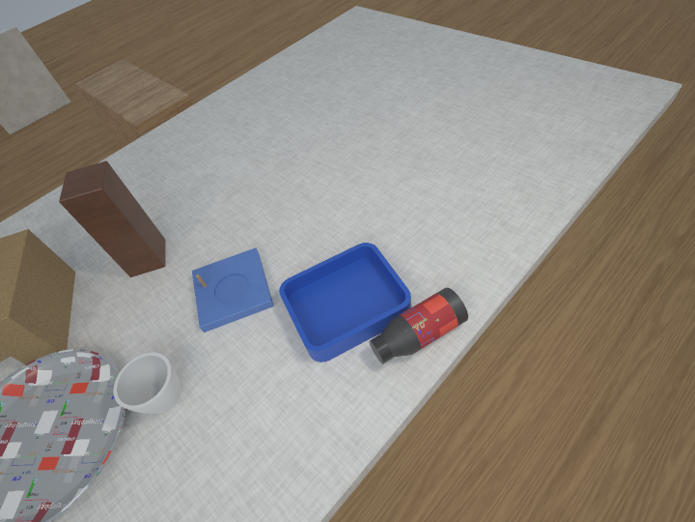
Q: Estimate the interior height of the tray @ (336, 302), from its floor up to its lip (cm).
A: 2.3 cm
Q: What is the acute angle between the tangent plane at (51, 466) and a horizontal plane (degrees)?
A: 0 deg
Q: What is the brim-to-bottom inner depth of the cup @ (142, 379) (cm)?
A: 4.7 cm
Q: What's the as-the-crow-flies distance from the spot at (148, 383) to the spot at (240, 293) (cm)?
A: 15.4 cm
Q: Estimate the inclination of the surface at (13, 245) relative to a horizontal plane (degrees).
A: 0 deg
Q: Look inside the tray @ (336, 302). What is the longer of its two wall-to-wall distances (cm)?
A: 12.9 cm
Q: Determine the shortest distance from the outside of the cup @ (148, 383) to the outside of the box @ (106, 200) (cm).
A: 17.5 cm
